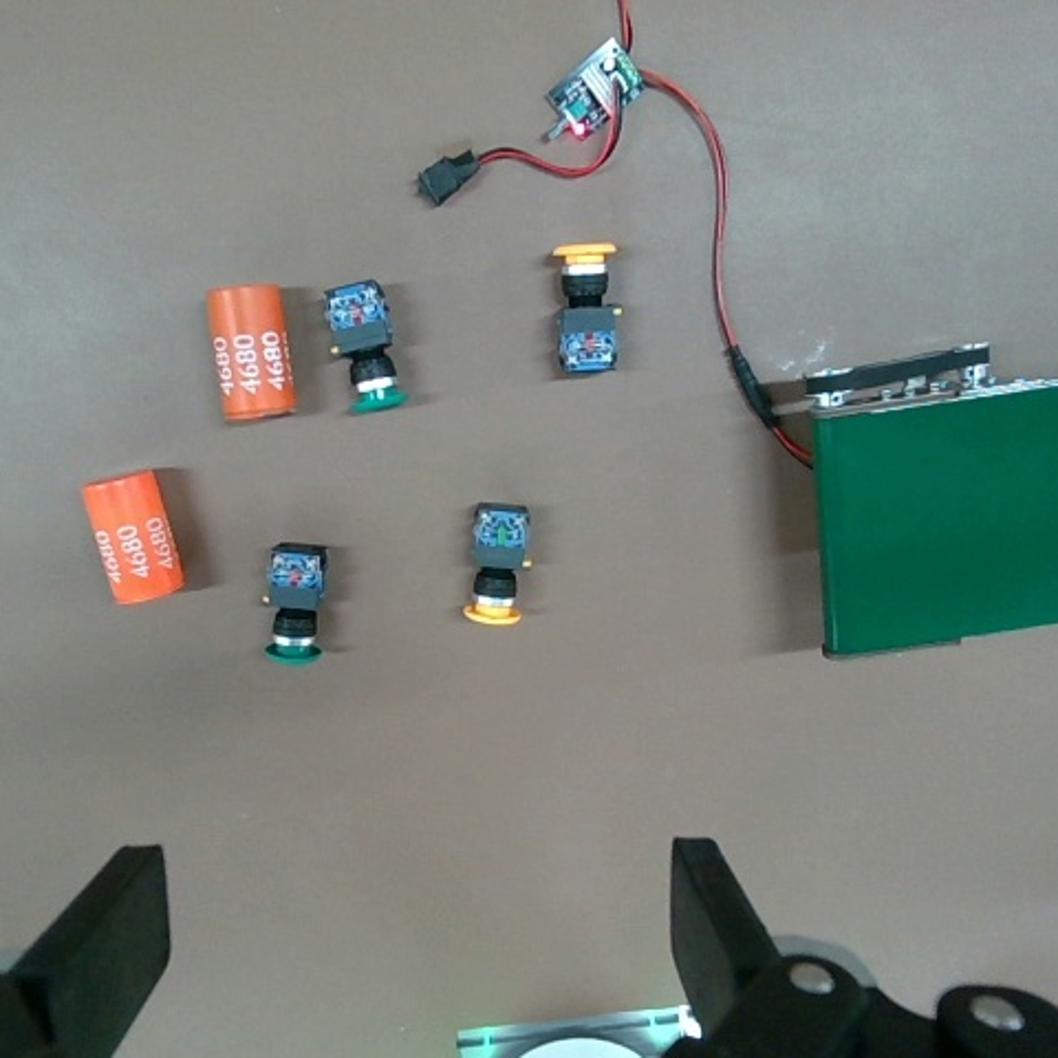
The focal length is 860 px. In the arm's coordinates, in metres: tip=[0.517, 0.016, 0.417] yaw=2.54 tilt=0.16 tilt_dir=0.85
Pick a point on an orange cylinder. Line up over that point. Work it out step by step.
Orange cylinder: at (243, 318)
Spot straight below the gripper: (474, 477)
Gap right in the image ~ -0.138 m
Gap up in the image ~ 0.107 m
Image right, in the arm's axes = (cos(yaw), sin(yaw)) = (cos(2.54), sin(2.54)) = (-0.824, 0.566)
Image up, in the arm's axes = (-sin(yaw), cos(yaw)) = (-0.566, -0.824)
Move = gap right * image right + gap up * image up = -0.138 * (-0.824, 0.566) + 0.107 * (-0.566, -0.824) = (0.053, -0.166) m
New position = tip + move = (0.517, 0.016) + (0.053, -0.166) = (0.570, -0.150) m
Length of the move = sqrt(0.053**2 + (-0.166)**2) = 0.174 m
Lined up already (within 0.02 m)? 0.174 >= 0.02, so no
